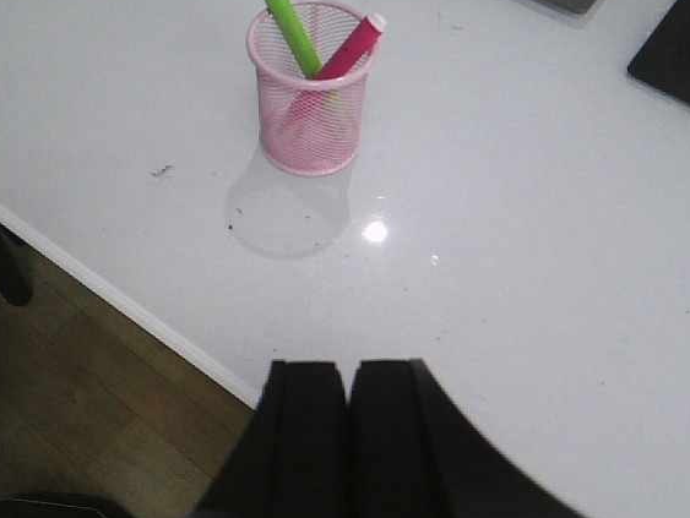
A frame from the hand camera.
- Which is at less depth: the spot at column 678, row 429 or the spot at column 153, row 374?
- the spot at column 678, row 429
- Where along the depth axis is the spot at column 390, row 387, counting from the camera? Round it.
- approximately 11 centimeters
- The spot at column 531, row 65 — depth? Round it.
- approximately 56 centimeters
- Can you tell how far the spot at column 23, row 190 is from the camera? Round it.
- approximately 45 centimeters
